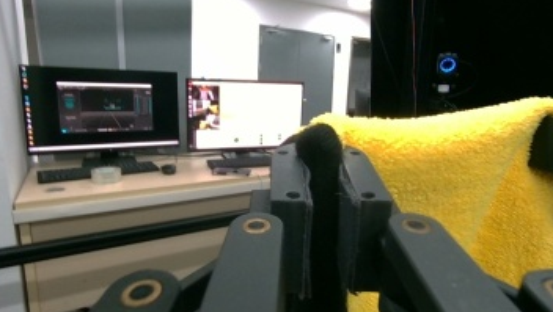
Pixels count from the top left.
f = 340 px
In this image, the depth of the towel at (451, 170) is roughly 138 mm.
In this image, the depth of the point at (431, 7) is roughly 1304 mm.
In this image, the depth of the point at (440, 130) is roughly 139 mm.
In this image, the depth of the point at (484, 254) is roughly 162 mm.
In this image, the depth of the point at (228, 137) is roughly 1718 mm.
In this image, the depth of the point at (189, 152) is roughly 1771 mm.
